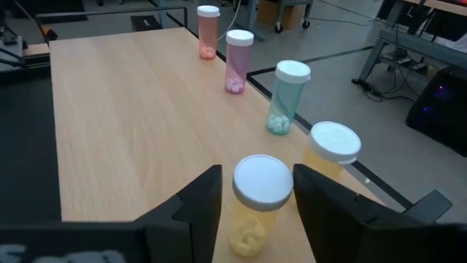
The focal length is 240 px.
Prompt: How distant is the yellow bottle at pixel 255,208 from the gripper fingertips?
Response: Approximately 1.6 centimetres

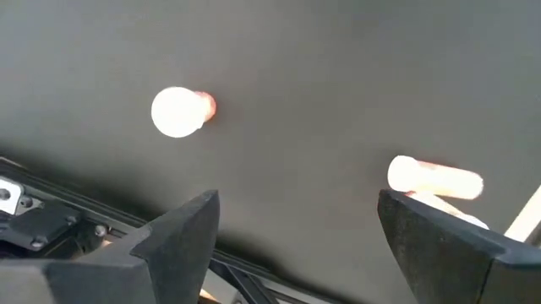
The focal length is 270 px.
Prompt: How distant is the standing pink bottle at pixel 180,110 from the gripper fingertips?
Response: Approximately 8.0 centimetres

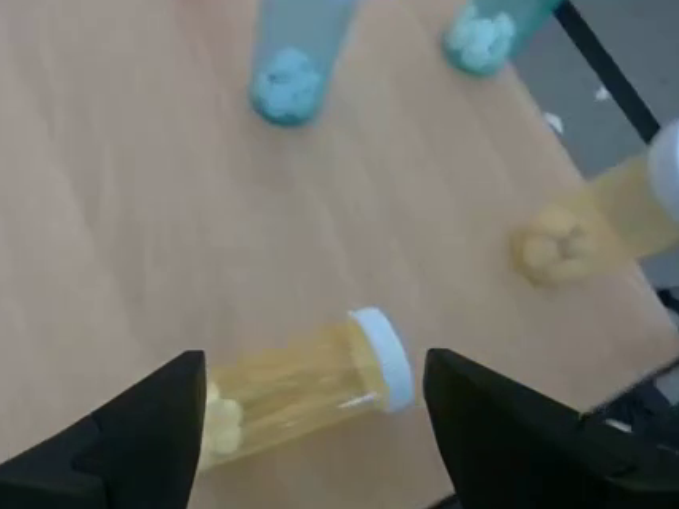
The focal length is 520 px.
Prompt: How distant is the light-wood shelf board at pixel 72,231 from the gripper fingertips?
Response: Approximately 8.2 centimetres

